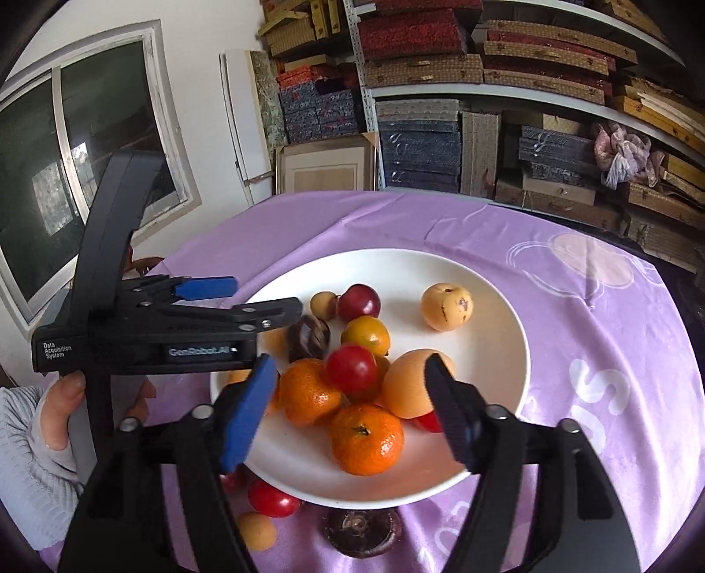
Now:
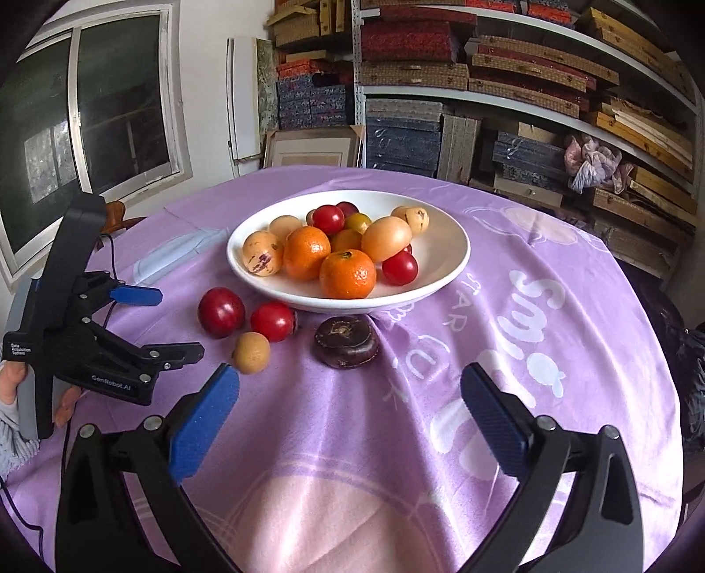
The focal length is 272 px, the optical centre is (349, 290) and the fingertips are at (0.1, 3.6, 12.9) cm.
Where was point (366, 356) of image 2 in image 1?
[386, 549]
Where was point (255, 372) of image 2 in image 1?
[262, 548]
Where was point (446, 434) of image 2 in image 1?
out of view
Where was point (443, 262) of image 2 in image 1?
[495, 383]
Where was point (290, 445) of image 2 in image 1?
out of view
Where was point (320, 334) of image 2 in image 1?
[330, 527]
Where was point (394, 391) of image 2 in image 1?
out of view
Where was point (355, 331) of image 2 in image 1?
[372, 527]
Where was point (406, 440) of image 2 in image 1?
out of view
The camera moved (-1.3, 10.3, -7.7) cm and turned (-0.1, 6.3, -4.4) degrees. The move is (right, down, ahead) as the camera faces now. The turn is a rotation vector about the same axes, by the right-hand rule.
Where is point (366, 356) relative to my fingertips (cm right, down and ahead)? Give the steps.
Match in image 1: (386, 549)
Lens distortion: too large to triangulate
Estimated depth ≈ 17.2 cm
Right of the camera = (x - centre x) × depth / focal length = (366 - 349) × 17.2 / 272 = 1.1 cm
Down from the camera = (y - centre y) × depth / focal length = (356 - 290) × 17.2 / 272 = 4.2 cm
From the fingertips = (right, down, depth) - fingertips = (1.1, 4.2, 17.2) - (0.1, 3.6, 12.9) = (1.0, 0.6, 4.3) cm
Between the fingers? no
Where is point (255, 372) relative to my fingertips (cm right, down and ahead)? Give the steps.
Match in image 1: (262, 548)
Lens distortion: too large to triangulate
Estimated depth ≈ 17.3 cm
Right of the camera ≈ -6.5 cm
Down from the camera ≈ 5.7 cm
From the fingertips = (right, down, depth) - fingertips = (-6.5, 5.7, 17.3) - (0.1, 3.6, 12.9) = (-6.6, 2.1, 4.4) cm
Between the fingers? no
